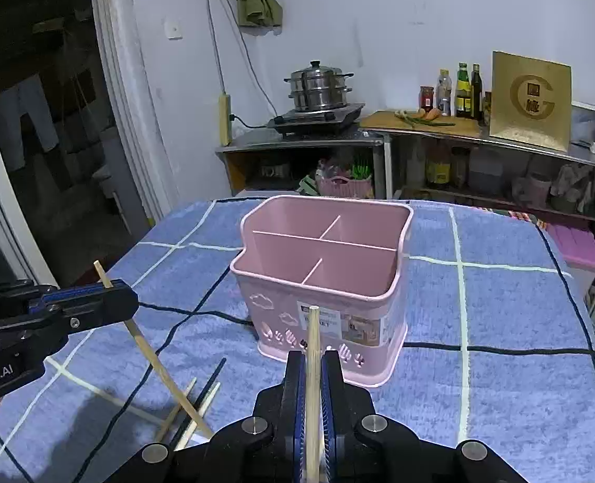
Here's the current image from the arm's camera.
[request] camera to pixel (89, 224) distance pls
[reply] about 2.905 m
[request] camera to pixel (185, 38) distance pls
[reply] about 1.108 m
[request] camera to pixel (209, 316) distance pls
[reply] about 0.380 m
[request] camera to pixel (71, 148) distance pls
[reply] about 2.554 m
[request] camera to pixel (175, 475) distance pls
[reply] about 0.058 m
